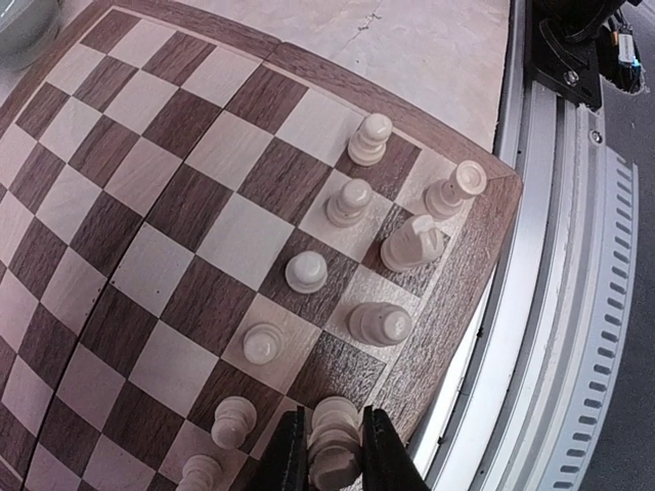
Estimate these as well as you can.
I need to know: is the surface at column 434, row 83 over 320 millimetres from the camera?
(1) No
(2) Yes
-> (1)
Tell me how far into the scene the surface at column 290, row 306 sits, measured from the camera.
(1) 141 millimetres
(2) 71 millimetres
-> (1)
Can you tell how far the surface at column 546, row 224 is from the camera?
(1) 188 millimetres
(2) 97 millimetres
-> (1)
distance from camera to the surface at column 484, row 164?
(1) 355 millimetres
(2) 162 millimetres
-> (2)
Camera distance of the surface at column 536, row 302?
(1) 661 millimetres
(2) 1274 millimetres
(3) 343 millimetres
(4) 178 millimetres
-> (4)
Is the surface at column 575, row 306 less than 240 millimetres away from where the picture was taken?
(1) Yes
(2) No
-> (1)
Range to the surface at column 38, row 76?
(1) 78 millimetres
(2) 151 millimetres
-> (2)
